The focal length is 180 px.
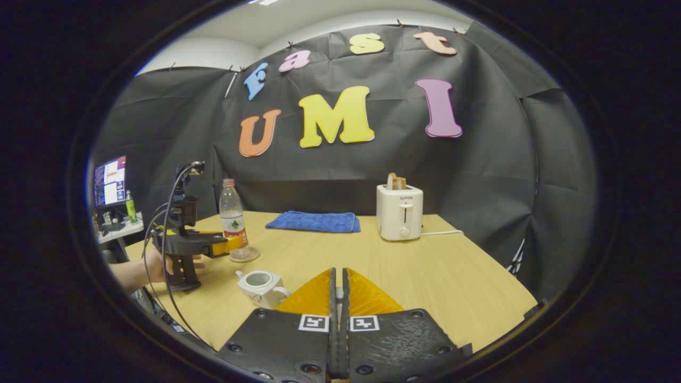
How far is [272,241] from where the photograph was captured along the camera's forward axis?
0.488 metres

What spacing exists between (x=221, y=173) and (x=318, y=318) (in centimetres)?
124.1

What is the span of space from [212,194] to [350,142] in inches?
40.70

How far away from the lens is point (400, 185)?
523 millimetres

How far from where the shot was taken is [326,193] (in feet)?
2.466

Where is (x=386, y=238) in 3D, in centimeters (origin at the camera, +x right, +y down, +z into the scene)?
(13.1, 14.1, 47.7)

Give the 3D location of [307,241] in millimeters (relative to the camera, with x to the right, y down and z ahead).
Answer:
(-107, 159, 496)

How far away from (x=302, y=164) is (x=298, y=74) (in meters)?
0.648

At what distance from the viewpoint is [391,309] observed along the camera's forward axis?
7.6cm

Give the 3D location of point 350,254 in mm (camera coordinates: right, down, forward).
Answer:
(22, 169, 413)

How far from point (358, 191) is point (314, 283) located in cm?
61.2

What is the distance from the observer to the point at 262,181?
843mm

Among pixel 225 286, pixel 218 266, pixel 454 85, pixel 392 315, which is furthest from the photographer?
pixel 454 85

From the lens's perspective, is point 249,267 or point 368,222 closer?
point 249,267

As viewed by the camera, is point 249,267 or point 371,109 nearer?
point 249,267

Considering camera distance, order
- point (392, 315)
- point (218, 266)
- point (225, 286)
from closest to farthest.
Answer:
point (392, 315), point (225, 286), point (218, 266)

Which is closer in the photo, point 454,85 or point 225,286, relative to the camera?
point 225,286

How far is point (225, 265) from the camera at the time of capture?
0.313 metres

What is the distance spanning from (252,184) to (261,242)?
1.737ft

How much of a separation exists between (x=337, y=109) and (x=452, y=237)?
73.9cm

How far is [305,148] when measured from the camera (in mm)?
760

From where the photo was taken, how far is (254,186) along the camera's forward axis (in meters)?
0.871

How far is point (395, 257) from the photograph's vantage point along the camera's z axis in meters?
0.379
